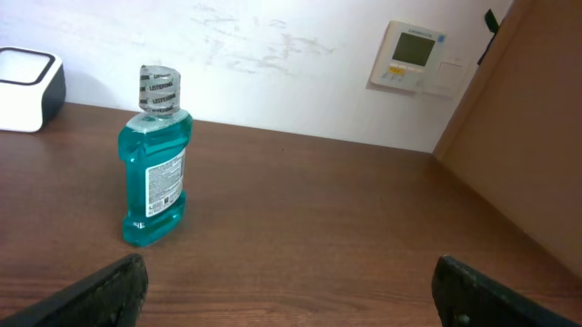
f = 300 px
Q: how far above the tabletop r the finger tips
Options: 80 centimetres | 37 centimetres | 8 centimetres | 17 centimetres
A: 17 centimetres
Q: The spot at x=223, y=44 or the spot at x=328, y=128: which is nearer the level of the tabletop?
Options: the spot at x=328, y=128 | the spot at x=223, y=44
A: the spot at x=328, y=128
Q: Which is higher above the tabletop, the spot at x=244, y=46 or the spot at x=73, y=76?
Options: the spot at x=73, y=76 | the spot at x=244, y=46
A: the spot at x=244, y=46
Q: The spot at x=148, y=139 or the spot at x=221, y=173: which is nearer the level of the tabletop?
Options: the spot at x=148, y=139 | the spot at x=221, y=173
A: the spot at x=221, y=173
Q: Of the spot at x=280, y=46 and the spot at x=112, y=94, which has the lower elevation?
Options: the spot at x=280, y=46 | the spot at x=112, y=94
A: the spot at x=112, y=94
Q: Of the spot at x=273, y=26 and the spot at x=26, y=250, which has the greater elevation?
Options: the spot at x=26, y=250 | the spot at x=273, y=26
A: the spot at x=273, y=26
